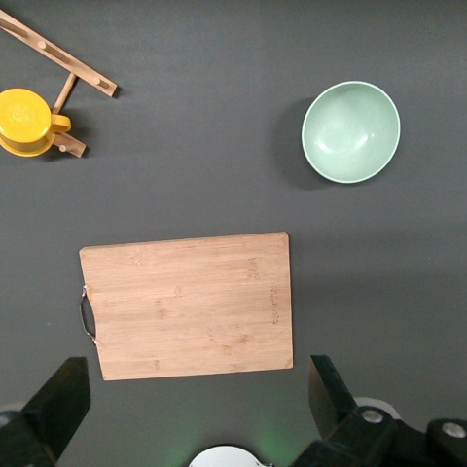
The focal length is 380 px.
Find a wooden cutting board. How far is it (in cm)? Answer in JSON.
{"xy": [197, 305], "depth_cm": 61.4}
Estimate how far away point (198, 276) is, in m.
0.601
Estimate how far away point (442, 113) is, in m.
0.553
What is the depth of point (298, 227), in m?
0.594
